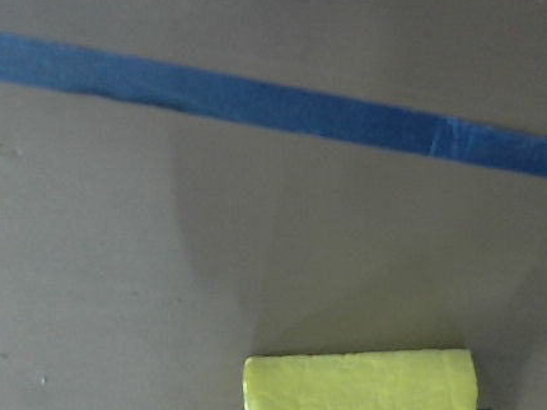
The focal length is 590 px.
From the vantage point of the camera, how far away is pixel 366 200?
135 millimetres

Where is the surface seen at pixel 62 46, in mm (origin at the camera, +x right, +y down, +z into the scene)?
(-42, -32, 122)

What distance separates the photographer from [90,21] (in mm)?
119

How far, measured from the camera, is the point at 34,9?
4.68 inches

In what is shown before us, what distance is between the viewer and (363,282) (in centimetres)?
14.5

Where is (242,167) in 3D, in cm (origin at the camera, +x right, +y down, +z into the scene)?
(-0.7, -0.8, 13.2)

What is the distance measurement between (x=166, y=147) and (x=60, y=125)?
0.022 metres

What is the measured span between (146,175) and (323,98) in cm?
4.3

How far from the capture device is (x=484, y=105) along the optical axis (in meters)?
0.124

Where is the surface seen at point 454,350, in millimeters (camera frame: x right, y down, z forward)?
(48, 38, 150)

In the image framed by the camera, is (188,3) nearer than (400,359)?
Yes

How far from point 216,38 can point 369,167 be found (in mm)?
43

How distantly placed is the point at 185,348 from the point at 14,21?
8.6 cm

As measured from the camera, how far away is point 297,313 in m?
0.150

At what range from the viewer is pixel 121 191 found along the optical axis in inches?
5.36

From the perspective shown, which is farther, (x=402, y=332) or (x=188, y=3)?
(x=402, y=332)

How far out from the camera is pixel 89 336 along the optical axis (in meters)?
0.155

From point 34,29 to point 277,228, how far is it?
0.065 meters

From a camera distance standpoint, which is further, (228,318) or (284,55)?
(228,318)

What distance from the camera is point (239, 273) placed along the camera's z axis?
14.5 centimetres

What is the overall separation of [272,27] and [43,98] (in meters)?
0.050
